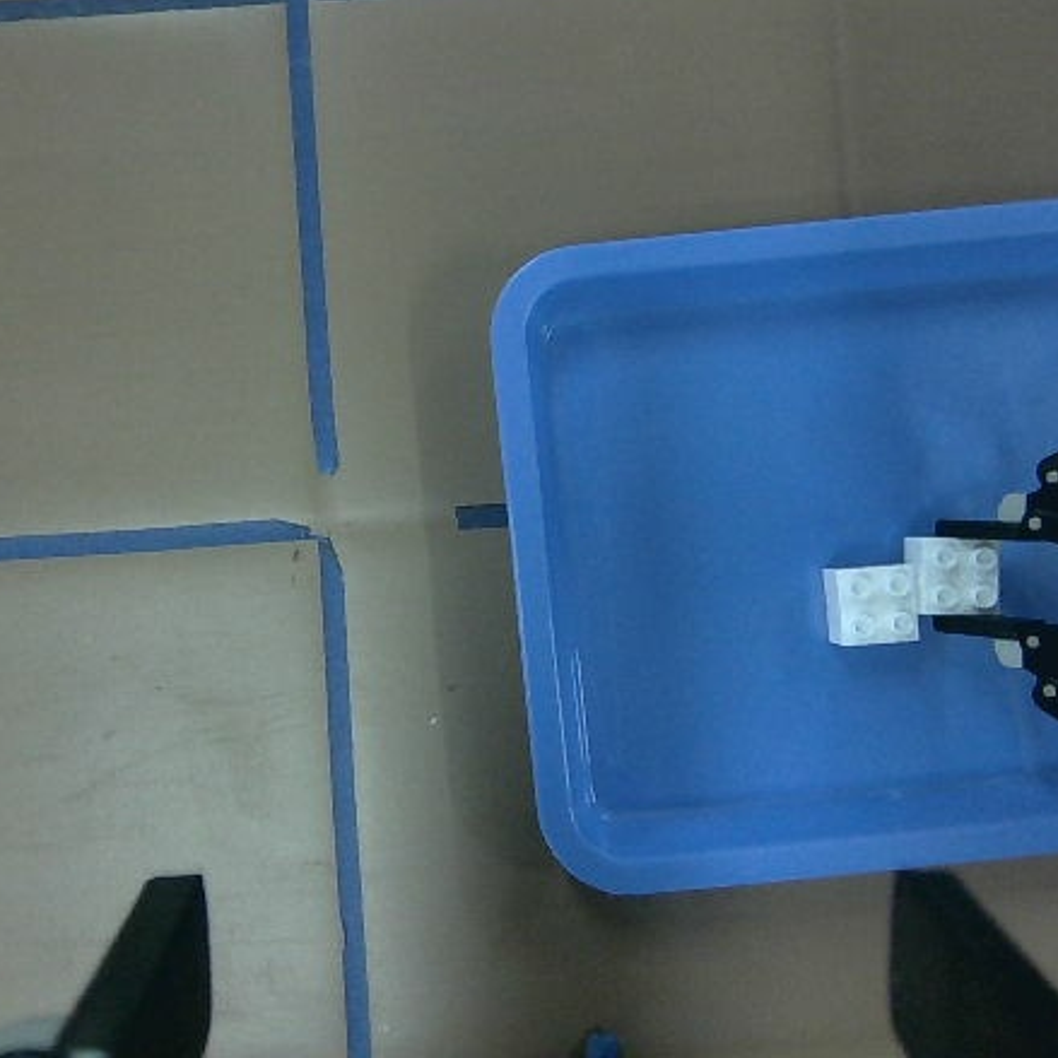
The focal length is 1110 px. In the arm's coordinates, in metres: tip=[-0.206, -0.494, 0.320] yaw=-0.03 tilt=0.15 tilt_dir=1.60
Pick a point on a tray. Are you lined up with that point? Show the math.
Tray: pixel (526, 625)
Where the gripper would land: (505, 646)
Error right in the picture: about 0.009 m
Error up in the picture: about 0.012 m
Picture right, in the arm's axes = (cos(yaw), sin(yaw)) = (cos(-0.03), sin(-0.03)) = (1.000, -0.030)
Picture up, in the arm's axes = (-sin(yaw), cos(yaw)) = (0.030, 1.000)
Move = error right * picture right + error up * picture up = 0.009 * (1.000, -0.030) + 0.012 * (0.030, 1.000) = (0.009, 0.012) m
Target = tip + move = (-0.206, -0.494) + (0.009, 0.012) = (-0.197, -0.482) m
Length of the move = sqrt(0.009^2 + 0.012^2) = 0.015 m
Lined up (within 0.02 m)? 0.015 < 0.02, so yes
